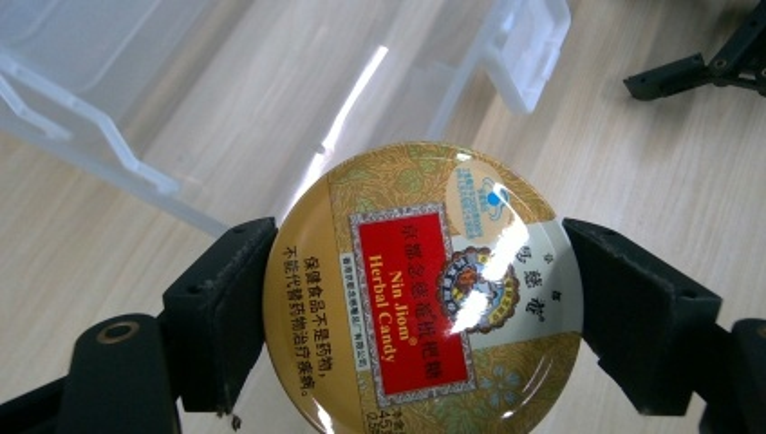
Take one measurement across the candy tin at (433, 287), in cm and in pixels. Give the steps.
Real size ≈ 6.3 cm
Endpoints: (266, 287), (579, 287)
Size in pixels = 579 - 266 = 313 px
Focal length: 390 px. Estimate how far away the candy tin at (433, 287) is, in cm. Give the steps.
Distance from the camera = focal length * real size / size in pixels = 390 * 6.3 / 313 = 7.8 cm
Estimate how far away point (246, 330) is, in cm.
7.7
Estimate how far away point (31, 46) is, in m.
0.284
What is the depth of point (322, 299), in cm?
7.8
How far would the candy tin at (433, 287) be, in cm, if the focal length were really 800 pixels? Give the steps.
Distance from the camera = focal length * real size / size in pixels = 800 * 6.3 / 313 = 16.1 cm
